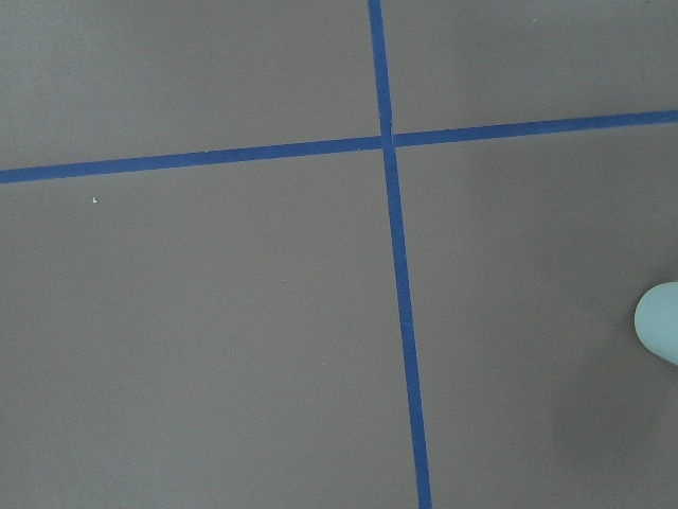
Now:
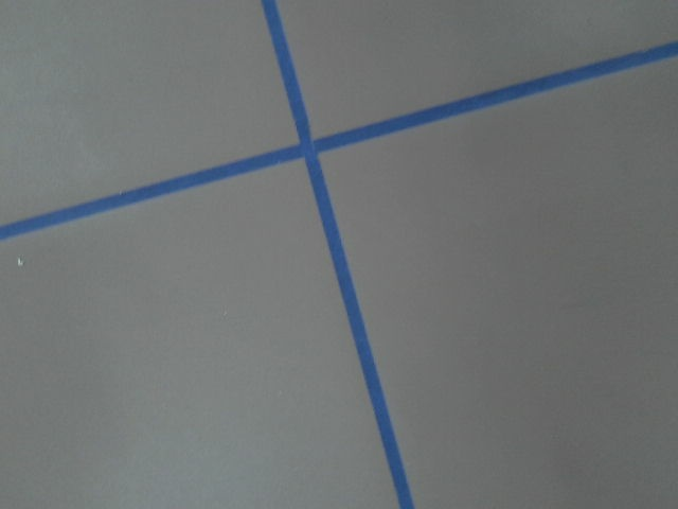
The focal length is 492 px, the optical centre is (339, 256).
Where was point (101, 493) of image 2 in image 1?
[129, 437]
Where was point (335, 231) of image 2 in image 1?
[399, 219]
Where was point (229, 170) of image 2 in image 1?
[312, 147]
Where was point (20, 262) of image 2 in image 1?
[95, 200]
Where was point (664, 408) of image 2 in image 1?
[666, 425]
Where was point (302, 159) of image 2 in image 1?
[380, 149]
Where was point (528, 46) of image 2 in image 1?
[590, 88]
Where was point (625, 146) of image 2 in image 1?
[660, 188]
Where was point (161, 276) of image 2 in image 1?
[230, 234]
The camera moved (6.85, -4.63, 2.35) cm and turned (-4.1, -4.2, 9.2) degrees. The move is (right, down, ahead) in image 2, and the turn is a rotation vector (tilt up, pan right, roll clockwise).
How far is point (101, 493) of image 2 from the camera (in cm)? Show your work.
Match in image 1: (129, 437)
Lens distortion: small
Corrected for the turn = (129, 437) rotated by (4.1, 4.2, -9.2) degrees = (202, 421)
Parallax in x = 202 - 101 = 101 px
Pixels from centre = 202 - 339 = -137 px
Depth = (focal length * move right - pixels from centre * move ahead) / parallax = (492 * 6.85 - (-137) * 2.35) / 101 = (3370.2 - (-321.95)) / 101 = 3692.15 / 101 = 36.6 cm
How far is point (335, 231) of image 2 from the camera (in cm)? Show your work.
Match in image 1: (399, 219)
Lens distortion: small
Corrected for the turn = (399, 219) rotated by (4.1, 4.2, -9.2) degrees = (427, 171)
Parallax in x = 427 - 335 = 92 px
Pixels from centre = 427 - 339 = 88 px
Depth = (focal length * move right - pixels from centre * move ahead) / parallax = (492 * 6.85 - 88 * 2.35) / 92 = (3370.2 - 206.8) / 92 = 3163.4 / 92 = 34.4 cm
